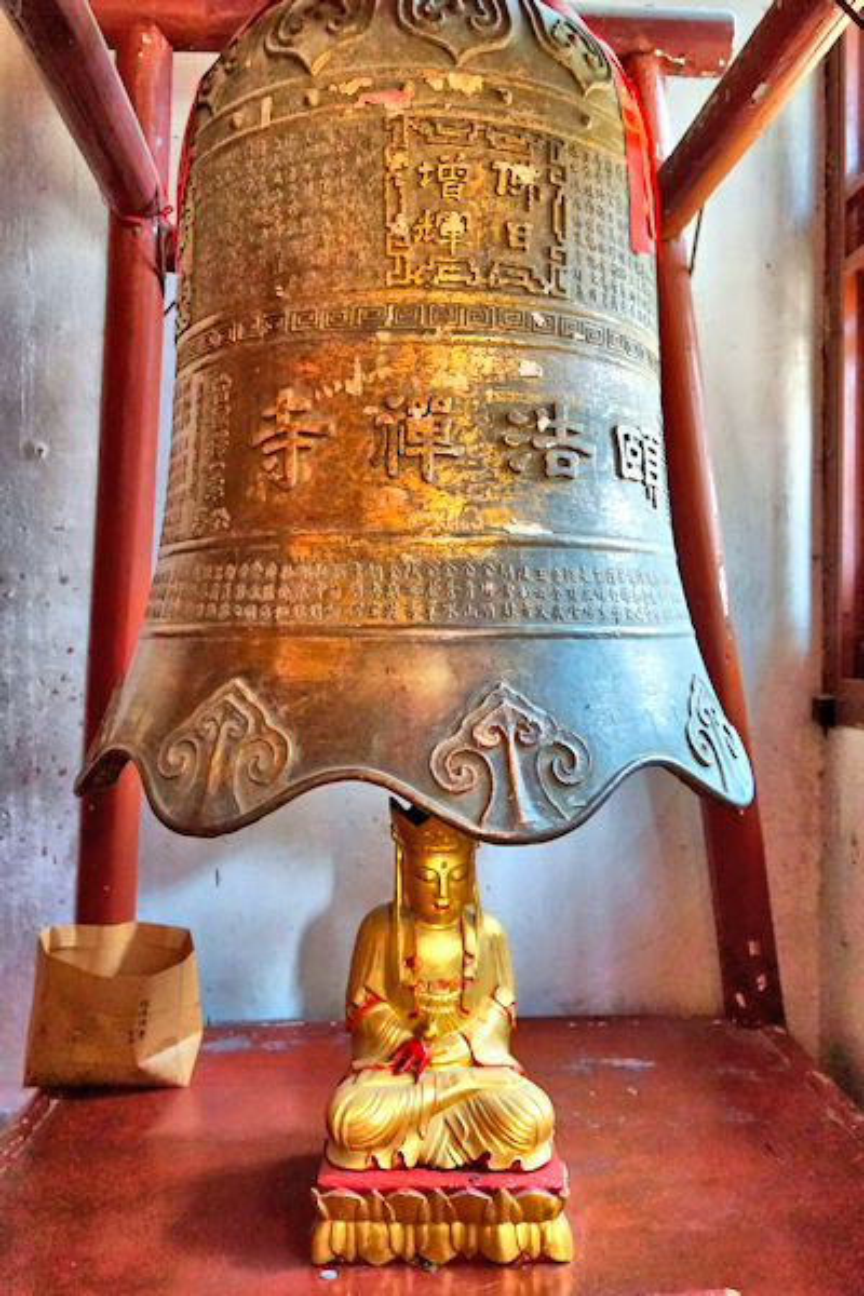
Give me the range from the camera to the red square base block @ (441,1215). No need to be exact.
Answer: around 1.7 meters
How long is it, the red square base block @ (441,1215)? No need to be exact.
Answer: around 0.3 meters
Please tell me how long the gilded buddha statue @ (435,1022) is. No need to be exact.
Answer: around 0.4 meters
Find which of the red wooden pillar @ (707,618) and the gilded buddha statue @ (435,1022) lies farther from the camera.
Answer: the red wooden pillar
